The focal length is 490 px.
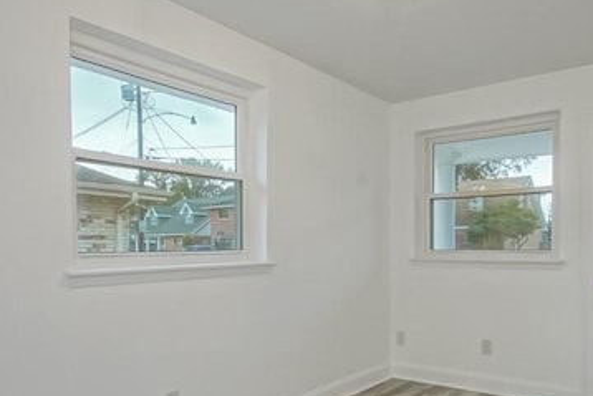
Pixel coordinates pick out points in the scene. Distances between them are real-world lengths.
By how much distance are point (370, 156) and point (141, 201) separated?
6.55ft

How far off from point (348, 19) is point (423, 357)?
272 cm

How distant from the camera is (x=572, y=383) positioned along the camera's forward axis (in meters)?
3.15

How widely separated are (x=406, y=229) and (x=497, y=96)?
1.31 meters

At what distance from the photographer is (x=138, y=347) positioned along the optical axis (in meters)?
2.49

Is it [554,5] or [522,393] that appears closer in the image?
[554,5]

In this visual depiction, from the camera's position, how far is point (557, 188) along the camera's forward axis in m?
3.41

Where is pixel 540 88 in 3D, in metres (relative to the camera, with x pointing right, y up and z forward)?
(1.80, 0.80, 3.44)

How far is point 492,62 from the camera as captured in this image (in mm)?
3258

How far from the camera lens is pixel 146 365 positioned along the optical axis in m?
2.51

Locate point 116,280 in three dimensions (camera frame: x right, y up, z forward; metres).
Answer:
(-0.82, -0.39, 2.43)

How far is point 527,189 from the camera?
357 cm

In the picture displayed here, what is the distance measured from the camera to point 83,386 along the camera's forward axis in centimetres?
228

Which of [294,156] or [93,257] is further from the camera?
[294,156]

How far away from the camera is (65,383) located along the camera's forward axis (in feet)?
7.31

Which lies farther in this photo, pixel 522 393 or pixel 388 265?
pixel 388 265

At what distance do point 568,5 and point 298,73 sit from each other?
1.73m

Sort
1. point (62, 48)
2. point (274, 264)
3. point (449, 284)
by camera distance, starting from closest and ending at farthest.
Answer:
point (62, 48) → point (274, 264) → point (449, 284)

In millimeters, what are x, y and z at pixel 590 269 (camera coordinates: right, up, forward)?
(2033, -491, 3113)

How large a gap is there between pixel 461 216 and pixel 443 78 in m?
1.13

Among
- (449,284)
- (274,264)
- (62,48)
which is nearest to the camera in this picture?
(62,48)

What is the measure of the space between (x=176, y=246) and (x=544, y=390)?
2.72 metres

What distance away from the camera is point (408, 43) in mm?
3057
